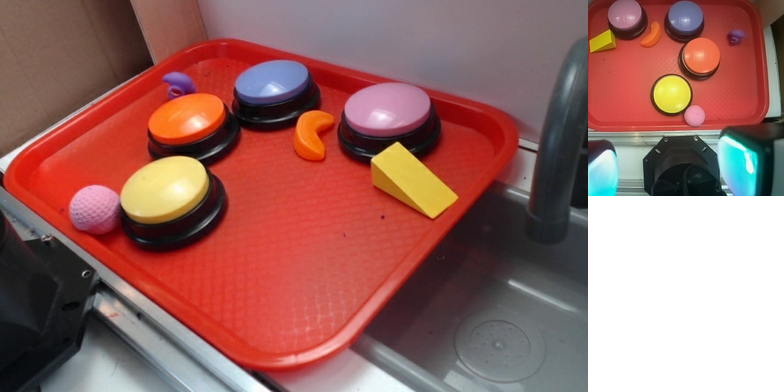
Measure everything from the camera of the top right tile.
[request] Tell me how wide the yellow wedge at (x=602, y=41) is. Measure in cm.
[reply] ~3.4 centimetres
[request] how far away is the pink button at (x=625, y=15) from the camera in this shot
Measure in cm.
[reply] ~25.5 centimetres
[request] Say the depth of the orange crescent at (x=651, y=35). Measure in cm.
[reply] ~27.7 centimetres
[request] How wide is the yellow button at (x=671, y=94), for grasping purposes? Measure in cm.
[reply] ~8.3 centimetres
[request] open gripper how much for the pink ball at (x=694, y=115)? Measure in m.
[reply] ~0.042 metres
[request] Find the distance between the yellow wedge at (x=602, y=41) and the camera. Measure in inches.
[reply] ~10.7 inches
